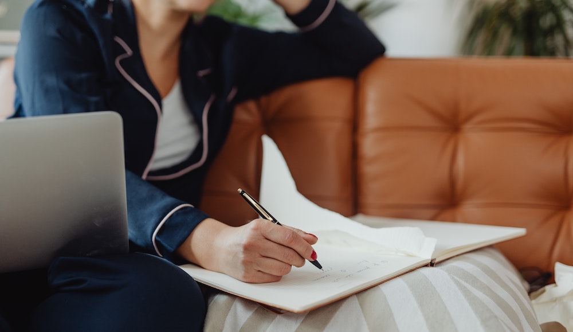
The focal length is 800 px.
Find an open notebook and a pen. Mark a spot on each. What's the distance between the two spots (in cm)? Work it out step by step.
Open notebook: at (344, 247), depth: about 96.5 cm
Pen: at (266, 215), depth: about 86.3 cm
Gap across the image: about 10.2 cm
Depth gap = 96.5 - 86.3 = 10.2 cm
Distance = sqrt(gap across the image^2 + depth gap^2) = sqrt(10.2^2 + 10.2^2) = 14.4 cm
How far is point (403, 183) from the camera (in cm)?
117.7
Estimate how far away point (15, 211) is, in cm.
77.0
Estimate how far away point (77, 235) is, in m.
0.81
